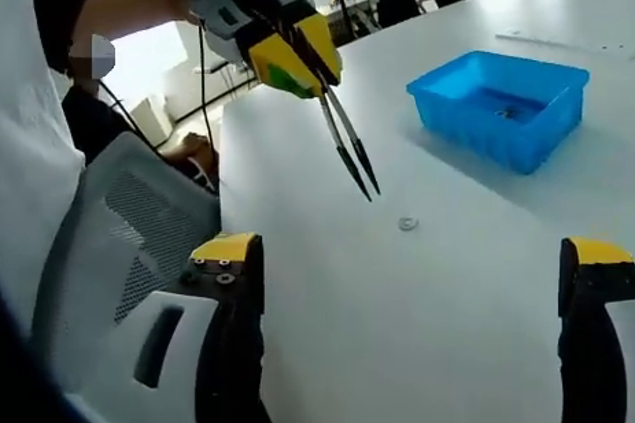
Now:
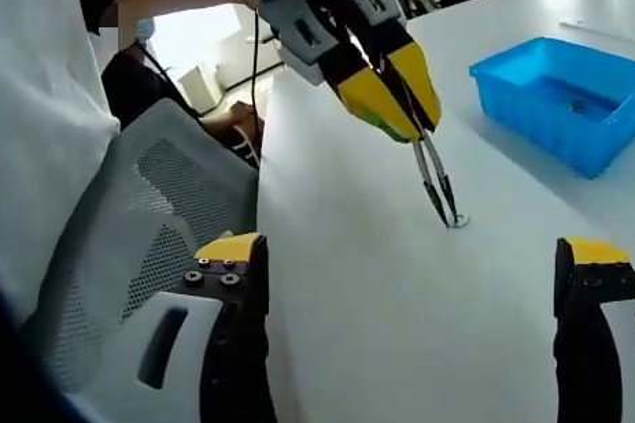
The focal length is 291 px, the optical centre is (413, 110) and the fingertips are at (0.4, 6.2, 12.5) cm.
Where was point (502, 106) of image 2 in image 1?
[440, 118]
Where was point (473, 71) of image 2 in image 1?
[411, 89]
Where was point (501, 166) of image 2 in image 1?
[443, 173]
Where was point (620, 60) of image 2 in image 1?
[548, 66]
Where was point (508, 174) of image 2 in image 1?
[450, 180]
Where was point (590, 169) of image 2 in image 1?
[524, 168]
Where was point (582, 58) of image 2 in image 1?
[513, 67]
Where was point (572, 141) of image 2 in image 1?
[505, 145]
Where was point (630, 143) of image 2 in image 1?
[562, 141]
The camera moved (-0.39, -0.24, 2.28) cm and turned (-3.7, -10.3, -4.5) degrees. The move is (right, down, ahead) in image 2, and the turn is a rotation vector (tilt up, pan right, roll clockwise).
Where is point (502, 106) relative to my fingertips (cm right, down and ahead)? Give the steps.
Match in image 1: (440, 118)
Lens distortion: small
Without the rotation = (440, 118) rotated by (3.7, 10.3, 4.5) degrees = (494, 103)
Disparity in x = 494 − 502 = -8 px, too small to triangulate
Depth ≈ 26.9 cm
Right of the camera ≈ 8.5 cm
Down from the camera ≈ -0.4 cm
From the fingertips = (right, down, depth) − fingertips = (8.5, -0.4, 26.9) − (0.4, 6.2, 12.5) = (8.1, -6.6, 14.4) cm
Would the fingertips close on that exact spot? no
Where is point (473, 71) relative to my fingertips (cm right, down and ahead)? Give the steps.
Match in image 1: (411, 89)
Lens distortion: small
Without the rotation = (411, 89) rotated by (3.7, 10.3, 4.5) degrees = (466, 71)
Disparity in x = 466 − 473 = -7 px, too small to triangulate
Depth ≈ 28.7 cm
Right of the camera = (x − centre x) × depth ÷ focal length = (473 − 413) × 28.7 ÷ 291 = 5.9 cm
Down from the camera = (y − centre y) × depth ÷ focal length = (71 − 110) × 28.7 ÷ 291 = -3.8 cm
From the fingertips = (right, down, depth) − fingertips = (5.9, -3.8, 28.7) − (0.4, 6.2, 12.5) = (5.5, -10.0, 16.2) cm
Would the fingertips close on that exact spot? no
